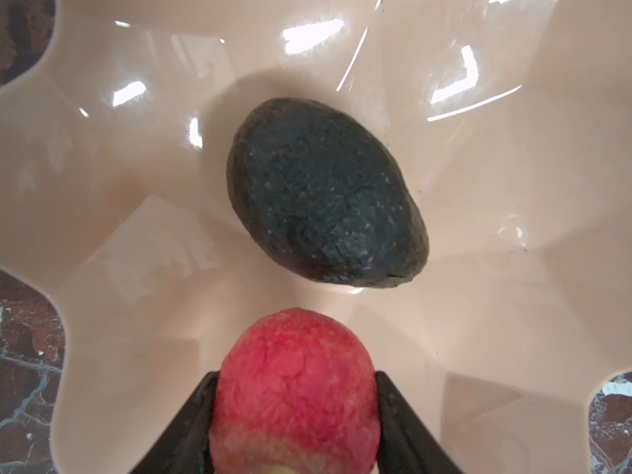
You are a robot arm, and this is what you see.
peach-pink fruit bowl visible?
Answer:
yes
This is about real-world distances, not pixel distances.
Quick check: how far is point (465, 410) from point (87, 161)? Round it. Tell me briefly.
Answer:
Point (465, 410) and point (87, 161) sit about 0.19 meters from each other.
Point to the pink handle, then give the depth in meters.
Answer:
I don't see the pink handle anywhere in the frame.
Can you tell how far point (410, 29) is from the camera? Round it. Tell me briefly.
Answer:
The scene depth at point (410, 29) is 0.11 meters.
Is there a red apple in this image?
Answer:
yes
